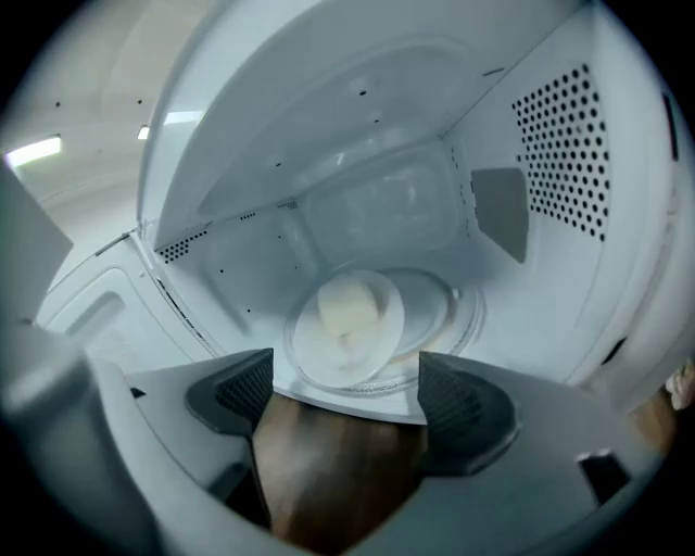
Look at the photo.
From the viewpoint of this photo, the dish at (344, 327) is 16.2cm away.
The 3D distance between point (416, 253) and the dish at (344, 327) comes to 19.8cm.
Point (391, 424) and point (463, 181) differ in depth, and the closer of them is point (391, 424).
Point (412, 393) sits 10.1cm from the camera.
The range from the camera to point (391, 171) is 24.1cm.
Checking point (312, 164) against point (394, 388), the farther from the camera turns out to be point (312, 164).
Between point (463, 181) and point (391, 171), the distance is 11.6cm.
